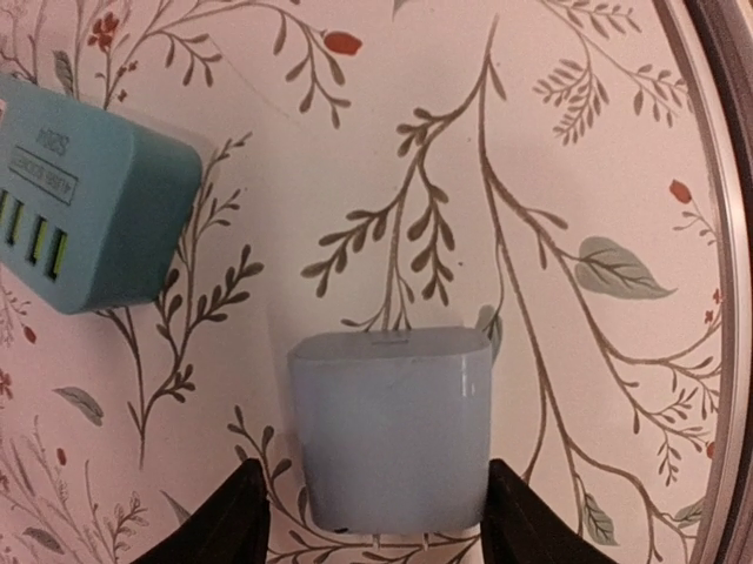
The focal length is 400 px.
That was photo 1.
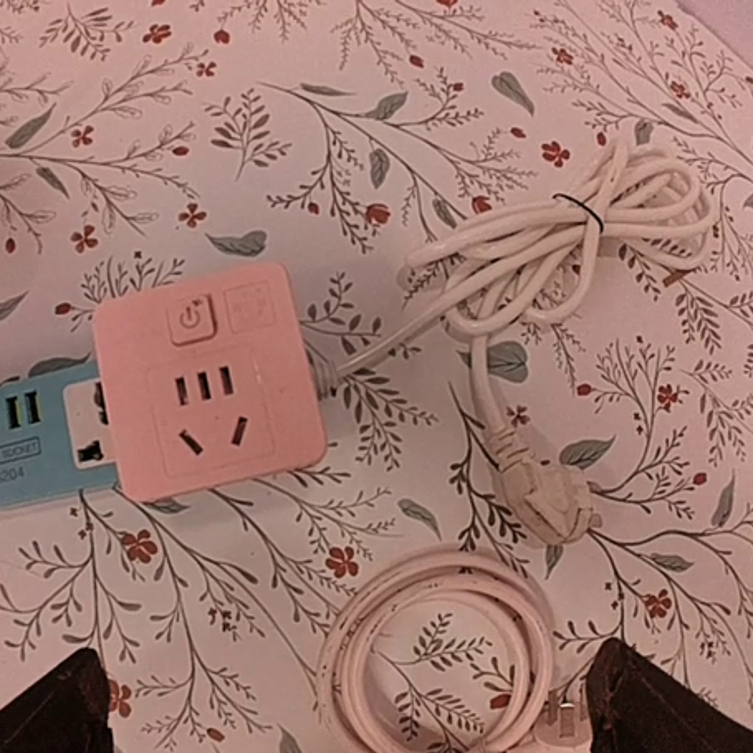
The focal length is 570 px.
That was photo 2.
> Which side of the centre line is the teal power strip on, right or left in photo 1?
Left
